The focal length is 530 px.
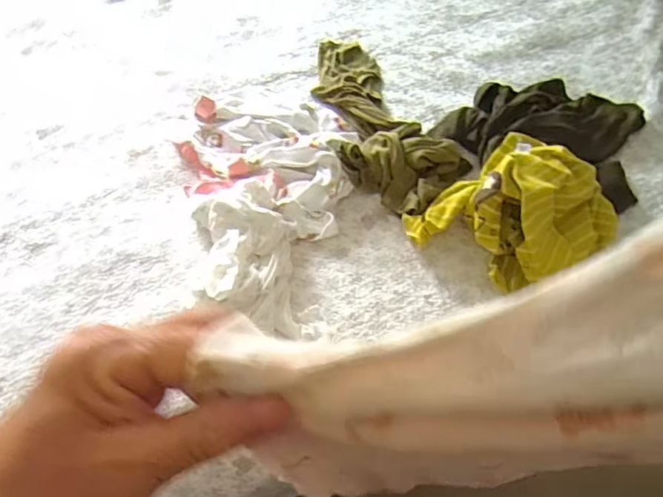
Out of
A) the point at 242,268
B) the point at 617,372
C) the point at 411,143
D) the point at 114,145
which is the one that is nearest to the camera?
the point at 617,372

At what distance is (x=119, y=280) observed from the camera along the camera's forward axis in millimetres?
848

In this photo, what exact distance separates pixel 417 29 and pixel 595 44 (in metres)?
0.382

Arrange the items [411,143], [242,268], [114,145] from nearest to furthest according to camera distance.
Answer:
[242,268]
[411,143]
[114,145]

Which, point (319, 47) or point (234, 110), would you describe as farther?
point (319, 47)

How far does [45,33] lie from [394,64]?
0.786 meters

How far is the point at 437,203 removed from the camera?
85.5 centimetres

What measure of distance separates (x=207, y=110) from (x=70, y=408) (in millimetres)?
912

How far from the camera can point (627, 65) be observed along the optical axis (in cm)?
110.5

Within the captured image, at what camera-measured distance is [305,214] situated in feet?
2.864

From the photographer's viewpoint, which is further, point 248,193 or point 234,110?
point 234,110

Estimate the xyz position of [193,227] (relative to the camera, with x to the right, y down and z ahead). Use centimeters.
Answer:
(-23.0, -3.5, 88.3)

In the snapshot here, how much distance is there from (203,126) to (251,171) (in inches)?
6.40

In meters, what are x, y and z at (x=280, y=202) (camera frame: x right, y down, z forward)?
(-0.084, -0.076, 0.874)

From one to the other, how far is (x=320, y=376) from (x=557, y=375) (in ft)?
0.251

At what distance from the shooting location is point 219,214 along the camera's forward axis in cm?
84.4

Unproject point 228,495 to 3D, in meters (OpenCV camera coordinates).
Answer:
(-0.139, 0.333, 0.718)

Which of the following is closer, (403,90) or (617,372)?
(617,372)

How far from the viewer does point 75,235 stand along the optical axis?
35.01 inches

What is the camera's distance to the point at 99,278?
850 millimetres

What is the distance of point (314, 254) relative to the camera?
2.822 feet

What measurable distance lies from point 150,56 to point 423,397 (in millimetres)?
1141

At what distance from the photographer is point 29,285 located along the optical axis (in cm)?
84.6
